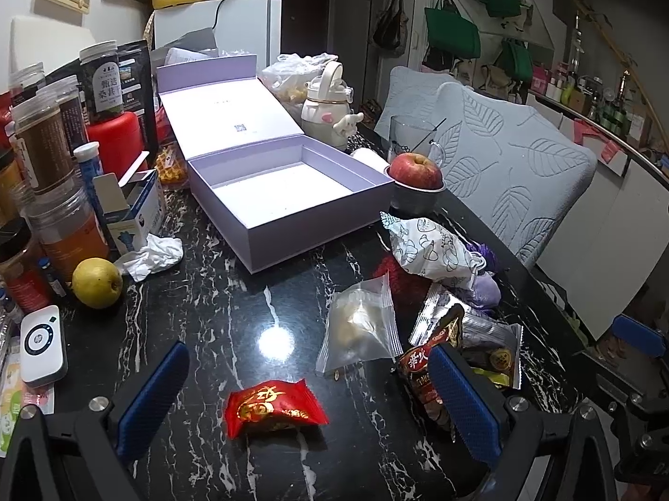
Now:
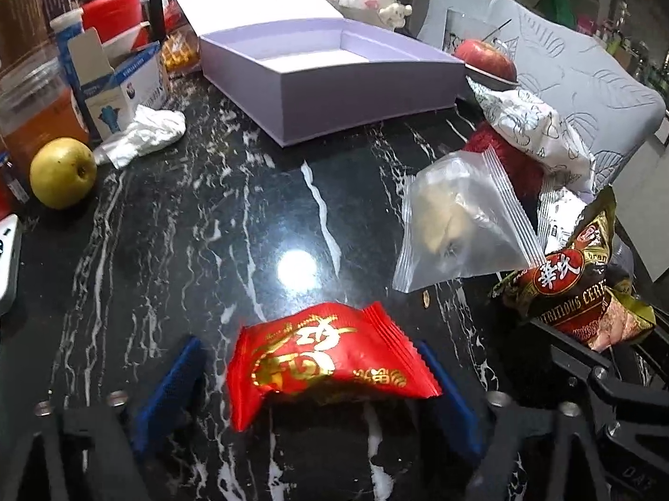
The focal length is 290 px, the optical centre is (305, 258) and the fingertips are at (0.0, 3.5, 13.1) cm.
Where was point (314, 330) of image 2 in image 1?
[265, 393]
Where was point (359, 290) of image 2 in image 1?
[297, 371]
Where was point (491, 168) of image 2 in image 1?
[383, 289]
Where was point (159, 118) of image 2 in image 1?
[164, 245]
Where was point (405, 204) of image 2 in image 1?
[328, 316]
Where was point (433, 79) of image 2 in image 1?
[366, 203]
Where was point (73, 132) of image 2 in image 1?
[100, 248]
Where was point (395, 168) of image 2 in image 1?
[328, 287]
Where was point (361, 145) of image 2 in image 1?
[306, 269]
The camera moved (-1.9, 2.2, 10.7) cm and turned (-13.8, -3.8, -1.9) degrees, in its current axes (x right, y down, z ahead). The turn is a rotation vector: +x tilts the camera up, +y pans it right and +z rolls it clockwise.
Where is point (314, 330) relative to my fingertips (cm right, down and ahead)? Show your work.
Same point in image 1: (265, 393)
Lens distortion: too large to triangulate
Depth by eye ≈ 8.9 cm
Right of the camera = (x - centre x) × depth / focal length = (314 - 305) × 8.9 / 290 = 0.3 cm
Down from the camera = (y - centre y) × depth / focal length = (330 - 258) × 8.9 / 290 = 2.2 cm
Offset = (right, down, depth) - fingertips = (0.3, 2.2, 8.9) - (0.0, 3.5, 13.1) = (0.3, -1.3, -4.2) cm
Between the fingers? no
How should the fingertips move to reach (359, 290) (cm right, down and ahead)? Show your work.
Same point in image 1: (297, 371)
Lens distortion: small
With the camera's turn undone = (297, 371) rotated by (13.8, 3.8, 1.9) degrees = (314, 296)
Shift in x = 314 - 359 = -45 px
Pixels from centre = 314 - 305 = 9 px
Depth = (focal length × move right - pixels from centre × move ahead) / shift = (290 × (-1.9) - 9 × 10.7) / (-45) = (-551 - 96.3) / (-45) = -647.3 / (-45) = 14.4 cm
Right of the camera = (x - centre x) × depth / focal length = (359 - 305) × 14.4 / 290 = 2.7 cm
Down from the camera = (y - centre y) × depth / focal length = (290 - 258) × 14.4 / 290 = 1.6 cm
Offset = (right, down, depth) - fingertips = (2.7, 1.6, 14.4) - (0.0, 3.5, 13.1) = (2.7, -1.9, 1.3) cm
Between the fingers? no
